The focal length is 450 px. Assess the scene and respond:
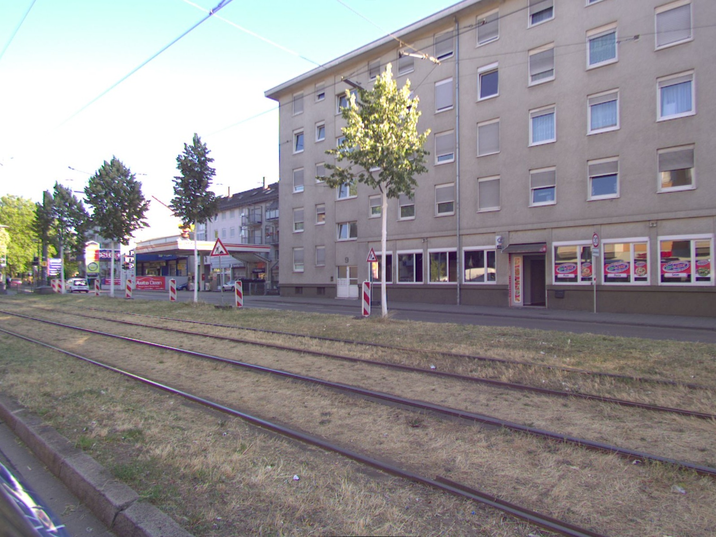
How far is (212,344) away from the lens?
9.80m

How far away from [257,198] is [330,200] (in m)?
37.2

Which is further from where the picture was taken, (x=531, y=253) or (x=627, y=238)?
(x=531, y=253)

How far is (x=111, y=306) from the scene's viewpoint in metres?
22.8

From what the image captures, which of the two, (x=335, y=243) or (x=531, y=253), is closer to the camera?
(x=531, y=253)

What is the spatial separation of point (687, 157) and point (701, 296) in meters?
5.06

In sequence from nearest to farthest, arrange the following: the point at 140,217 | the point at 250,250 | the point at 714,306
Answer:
the point at 714,306
the point at 140,217
the point at 250,250

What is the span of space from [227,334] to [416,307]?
12432 millimetres

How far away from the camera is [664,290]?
16.6m

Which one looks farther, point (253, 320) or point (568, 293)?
point (568, 293)

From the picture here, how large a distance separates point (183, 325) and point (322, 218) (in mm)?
17429

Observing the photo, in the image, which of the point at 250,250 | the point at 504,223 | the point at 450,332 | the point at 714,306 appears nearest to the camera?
the point at 450,332

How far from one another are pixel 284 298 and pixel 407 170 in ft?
68.1

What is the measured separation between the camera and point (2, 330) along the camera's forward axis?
1322 centimetres

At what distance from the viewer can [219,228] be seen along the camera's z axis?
6865 cm

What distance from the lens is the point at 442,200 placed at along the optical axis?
2332 centimetres

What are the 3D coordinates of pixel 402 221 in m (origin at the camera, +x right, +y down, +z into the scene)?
(2.49, -2.54, 25.00)

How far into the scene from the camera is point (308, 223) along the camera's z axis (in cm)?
3031

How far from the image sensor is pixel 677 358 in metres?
6.92

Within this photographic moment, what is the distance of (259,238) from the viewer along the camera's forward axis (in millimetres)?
60620

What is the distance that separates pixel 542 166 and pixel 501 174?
1.95 meters

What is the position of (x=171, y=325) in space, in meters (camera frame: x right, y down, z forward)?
(-5.68, 1.67, 13.79)

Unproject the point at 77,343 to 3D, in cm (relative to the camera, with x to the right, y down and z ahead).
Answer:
(-616, 161, 1003)
